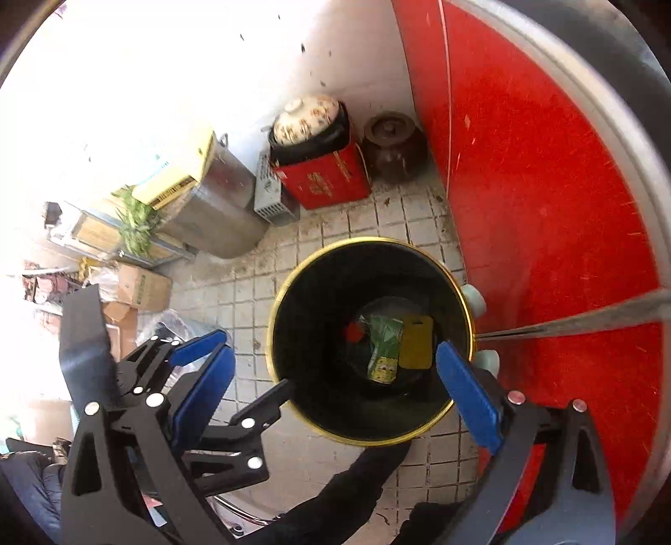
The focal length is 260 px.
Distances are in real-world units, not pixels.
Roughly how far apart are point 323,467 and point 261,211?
0.915 meters

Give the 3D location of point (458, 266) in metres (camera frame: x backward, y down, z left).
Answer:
(-0.730, -0.029, -0.369)

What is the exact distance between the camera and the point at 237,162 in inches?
32.23

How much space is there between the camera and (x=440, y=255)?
29.84 inches

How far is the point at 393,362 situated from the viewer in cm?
43.5

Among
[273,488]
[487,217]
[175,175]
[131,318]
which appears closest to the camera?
[487,217]

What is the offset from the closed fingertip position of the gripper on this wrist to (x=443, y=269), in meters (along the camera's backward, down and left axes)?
(-0.137, -0.043, -0.115)

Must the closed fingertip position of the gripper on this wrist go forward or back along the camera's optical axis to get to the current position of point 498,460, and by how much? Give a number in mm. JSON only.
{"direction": "back", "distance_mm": 86}

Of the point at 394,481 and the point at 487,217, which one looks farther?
the point at 394,481

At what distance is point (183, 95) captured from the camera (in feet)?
1.937

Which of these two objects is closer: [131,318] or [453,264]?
[453,264]

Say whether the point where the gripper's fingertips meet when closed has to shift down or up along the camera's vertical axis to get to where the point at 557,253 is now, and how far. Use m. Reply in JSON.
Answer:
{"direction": "up", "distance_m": 0.055}

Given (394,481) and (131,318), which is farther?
(131,318)

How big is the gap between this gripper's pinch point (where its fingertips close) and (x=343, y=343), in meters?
0.370

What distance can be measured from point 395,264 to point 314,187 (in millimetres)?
551

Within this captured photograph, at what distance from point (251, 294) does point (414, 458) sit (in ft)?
2.657

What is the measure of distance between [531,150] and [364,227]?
0.716 meters

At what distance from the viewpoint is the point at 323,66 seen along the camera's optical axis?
0.595 meters

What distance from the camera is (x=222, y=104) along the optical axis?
67.8 centimetres

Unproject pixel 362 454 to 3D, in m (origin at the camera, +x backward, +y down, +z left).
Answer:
(-0.627, 0.527, -0.074)

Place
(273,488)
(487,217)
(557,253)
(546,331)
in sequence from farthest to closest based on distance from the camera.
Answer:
(273,488) → (487,217) → (546,331) → (557,253)

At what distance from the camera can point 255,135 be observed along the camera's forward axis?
2.781 feet

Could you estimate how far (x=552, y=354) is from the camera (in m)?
0.180

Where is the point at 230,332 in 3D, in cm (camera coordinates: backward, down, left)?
(-94.2, 22.4, 41.9)

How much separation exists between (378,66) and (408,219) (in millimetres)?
525

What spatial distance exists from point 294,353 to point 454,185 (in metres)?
0.502

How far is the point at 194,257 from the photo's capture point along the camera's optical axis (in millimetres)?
1137
